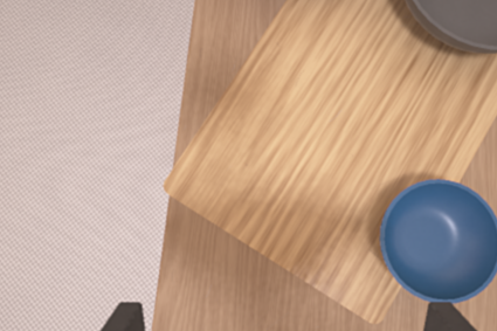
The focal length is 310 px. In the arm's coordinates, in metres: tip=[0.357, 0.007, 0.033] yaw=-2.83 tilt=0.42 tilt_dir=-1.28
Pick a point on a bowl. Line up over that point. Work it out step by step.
Bowl: pixel (441, 241)
Spot straight below the gripper: (270, 273)
Gap right in the image ≈ 0.138 m
Gap up in the image ≈ 0.026 m
Image right, in the arm's axes = (cos(yaw), sin(yaw)) = (cos(-2.83), sin(-2.83)) = (-0.952, -0.307)
Image up, in the arm's axes = (-sin(yaw), cos(yaw)) = (0.307, -0.952)
Move = gap right × image right + gap up × image up = 0.138 × (-0.952, -0.307) + 0.026 × (0.307, -0.952) = (-0.123, -0.067) m
Goal = tip + move = (0.357, 0.007) + (-0.123, -0.067) = (0.234, -0.060) m
Distance to move = √((-0.123)² + (-0.067)²) = 0.140 m
Lined up before moving (within 0.02 m)? 0.140 ≥ 0.02, so no
